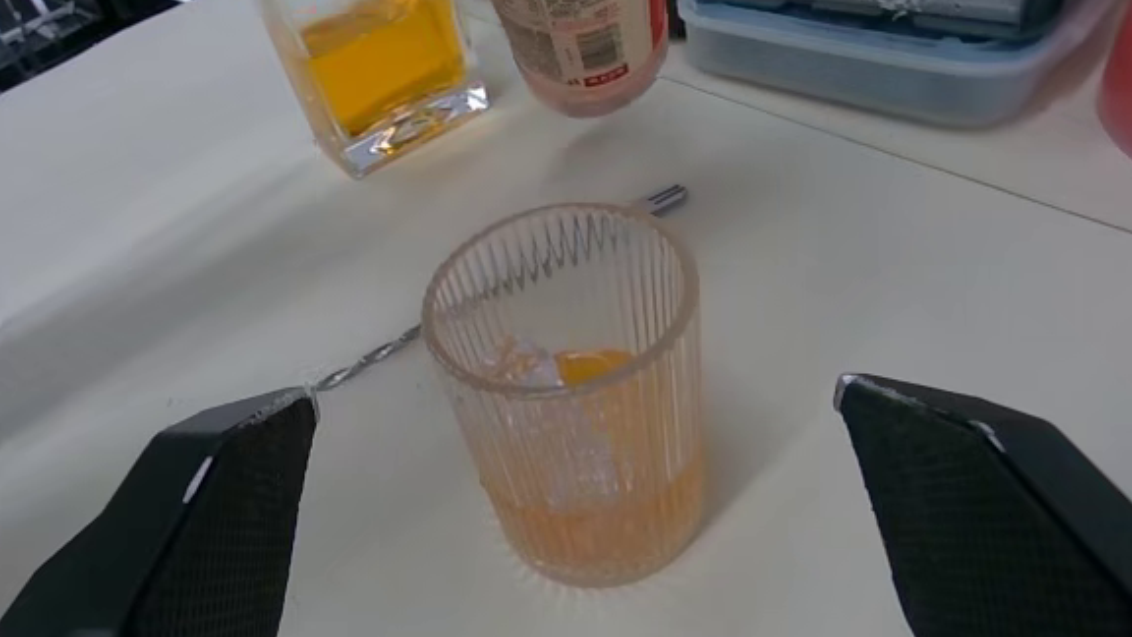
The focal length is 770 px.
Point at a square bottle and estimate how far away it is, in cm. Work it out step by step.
Position in the image: (368, 46)
Edge pixels: (279, 56), (458, 4)
Size in the image = sqrt((458 - 279)^2 + (56 - 4)^2) = 186 px
Actual size: about 9.2 cm
Distance from the camera = focal length * actual size / size in the image = 770 * 9.2 / 186 = 38.1 cm
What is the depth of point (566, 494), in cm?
19.4
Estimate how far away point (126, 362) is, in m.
0.341
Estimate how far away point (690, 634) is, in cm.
21.5
